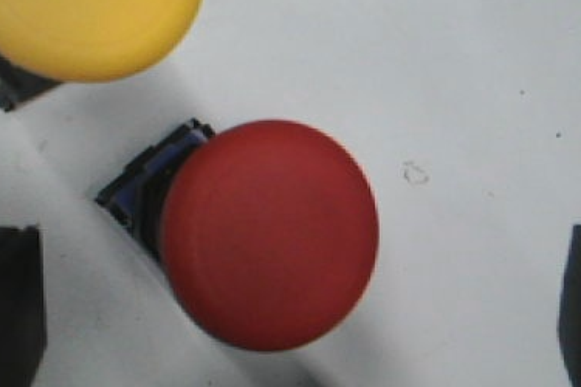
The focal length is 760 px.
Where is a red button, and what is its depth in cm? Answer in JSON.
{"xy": [268, 225], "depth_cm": 12.6}
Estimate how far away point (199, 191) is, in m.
0.123
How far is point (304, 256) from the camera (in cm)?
12.8
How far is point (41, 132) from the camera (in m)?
0.184
